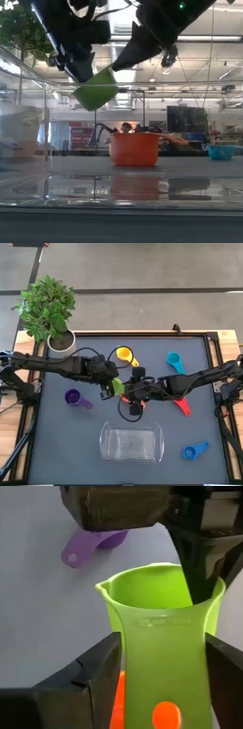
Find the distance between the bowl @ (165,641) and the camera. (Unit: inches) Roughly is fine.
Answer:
4
